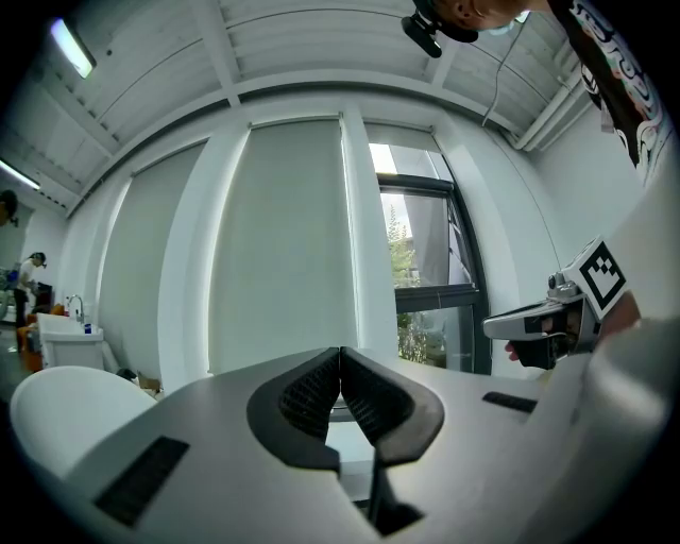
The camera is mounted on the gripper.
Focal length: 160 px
Q1. From this vantage point, how far off is the point at column 430, row 142?
A. 211.4 cm B. 113.7 cm
A1. B.

Q2. From this vantage point, how far off is the point at column 431, row 191?
A. 64.6 cm B. 111.6 cm
A2. B.

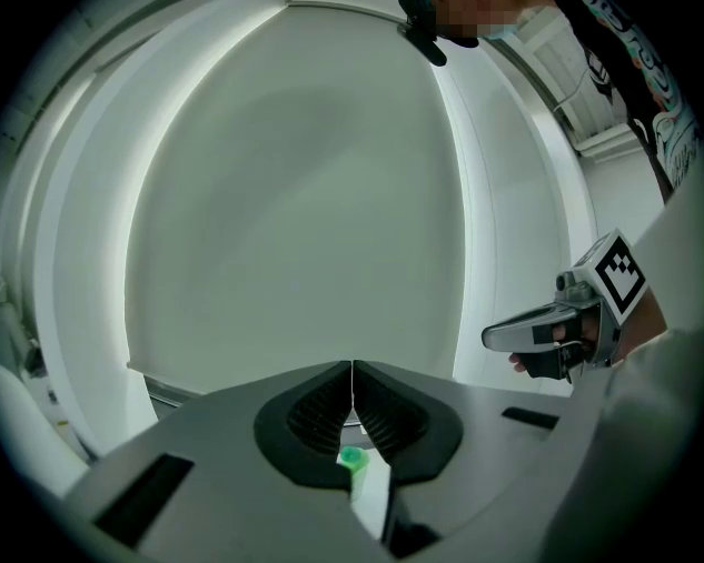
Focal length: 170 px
Q3. From this vantage point, how far off is the point at column 326, row 330?
A. 29.3 cm B. 61.1 cm C. 14.1 cm
A3. A.

Q4. From this vantage point, how far off is the point at column 366, row 253?
A. 45.7 cm B. 13.0 cm C. 19.8 cm D. 30.1 cm
A4. D.

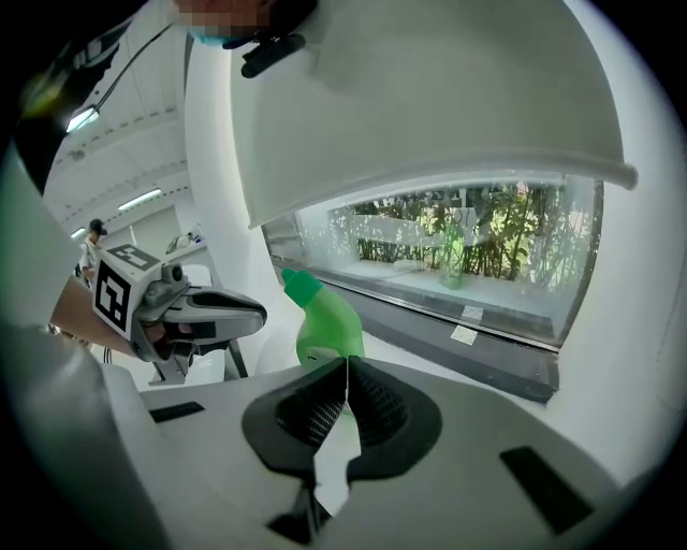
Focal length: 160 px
Q5. From this vantage point, how far off is the point at column 219, row 231?
A. 19.0 cm B. 48.9 cm C. 11.8 cm D. 30.4 cm
A5. B.

Q6. From this vantage point, how far off is the point at column 377, row 309?
A. 21.0 cm B. 11.3 cm C. 39.0 cm
A6. C.

